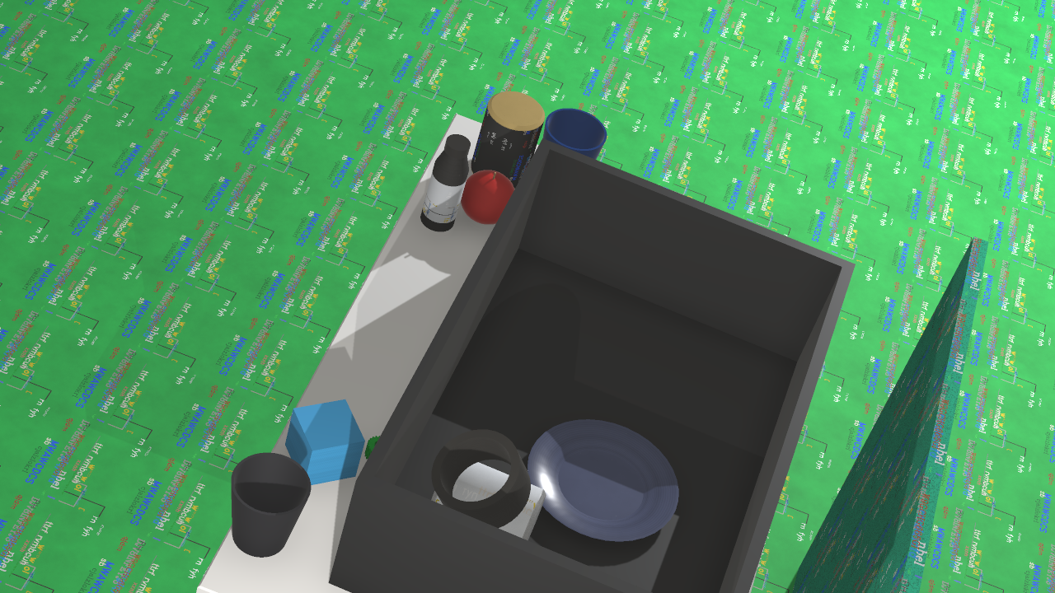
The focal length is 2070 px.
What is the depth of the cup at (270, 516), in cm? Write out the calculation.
True size: about 10.6 cm
Endpoints: (270, 453), (270, 555)
Size in pixels = 555 - 453 = 102 px
Depth = focal length * true size / size in pixels = 2070 * 10.6 / 102 = 215.1 cm
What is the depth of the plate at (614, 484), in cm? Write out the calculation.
True size: about 17.3 cm
Endpoints: (530, 454), (676, 506)
Size in pixels = sqrt((676 - 530)^2 + (506 - 454)^2) = 155 px
Depth = focal length * true size / size in pixels = 2070 * 17.3 / 155 = 231.0 cm
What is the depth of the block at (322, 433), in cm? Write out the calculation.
True size: about 8.4 cm
Endpoints: (317, 404), (332, 480)
Size in pixels = sqrt((332 - 317)^2 + (480 - 404)^2) = 77 px
Depth = focal length * true size / size in pixels = 2070 * 8.4 / 77 = 225.8 cm
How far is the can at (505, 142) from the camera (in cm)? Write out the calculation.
True size: about 10.2 cm
Endpoints: (497, 170), (521, 93)
Size in pixels = sqrt((521 - 497)^2 + (170 - 93)^2) = 81 px
Depth = focal length * true size / size in pixels = 2070 * 10.2 / 81 = 260.7 cm
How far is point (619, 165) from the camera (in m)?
3.687
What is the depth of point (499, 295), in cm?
250.5
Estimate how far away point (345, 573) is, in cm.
213.2
